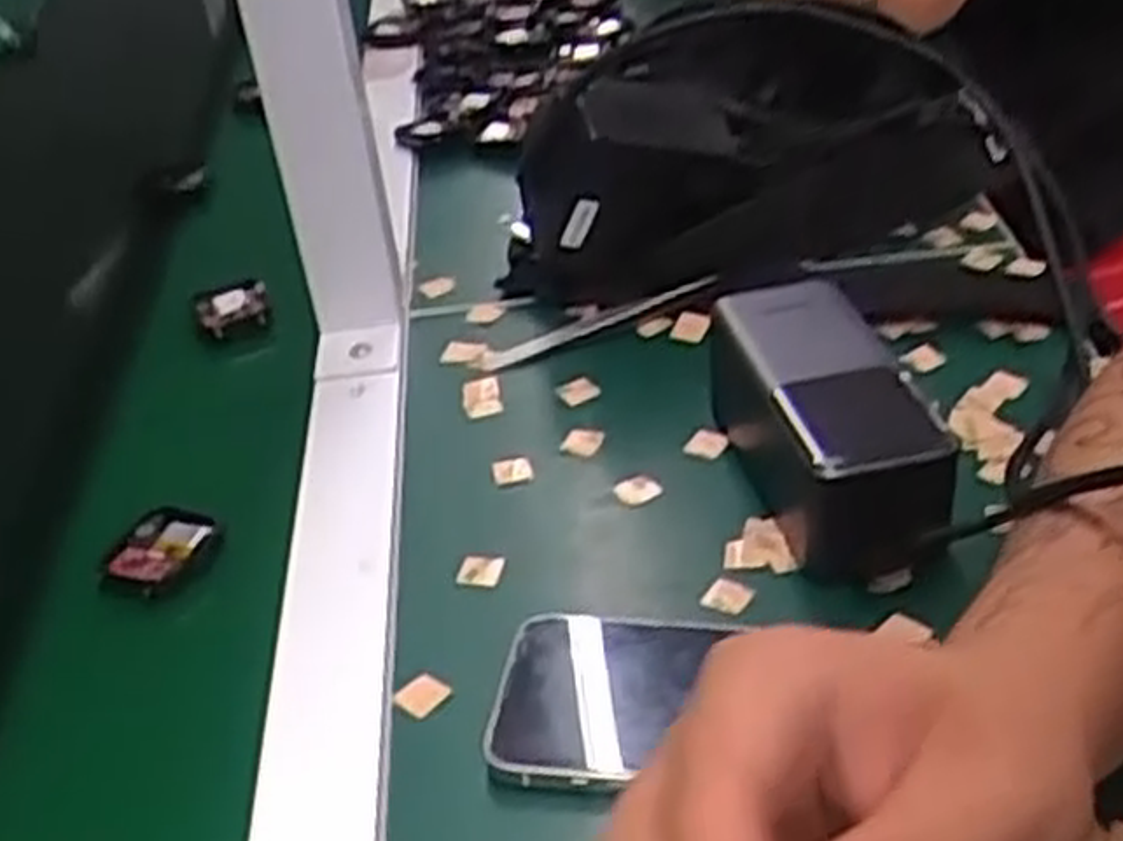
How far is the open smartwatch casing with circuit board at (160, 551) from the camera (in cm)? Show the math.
Endpoints: (121, 592), (200, 513)
Actual size: about 4.4 cm
Size in the image = sqrt((200 - 121)^2 + (592 - 513)^2) = 112 px
Focal length: about 1350 px
Distance from the camera = focal length * actual size / size in the image = 1350 * 4.4 / 112 = 53.0 cm
